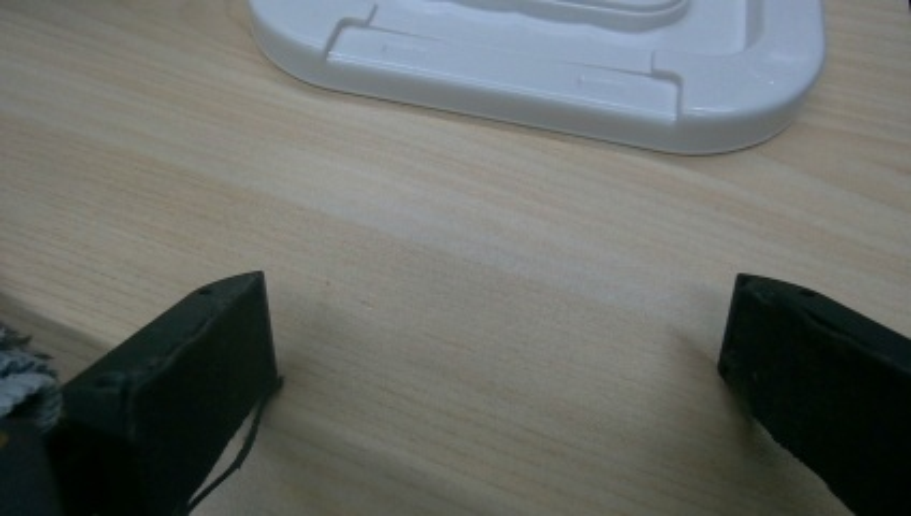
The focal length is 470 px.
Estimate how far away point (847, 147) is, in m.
0.124
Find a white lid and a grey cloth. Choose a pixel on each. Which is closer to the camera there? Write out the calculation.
White lid: pixel (675, 76), depth ≈ 12.1 cm
Grey cloth: pixel (29, 388), depth ≈ 6.5 cm
Comparison: 6.5 < 12.1
Closer to the camera: grey cloth
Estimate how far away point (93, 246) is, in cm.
11.1
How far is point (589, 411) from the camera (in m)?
0.094
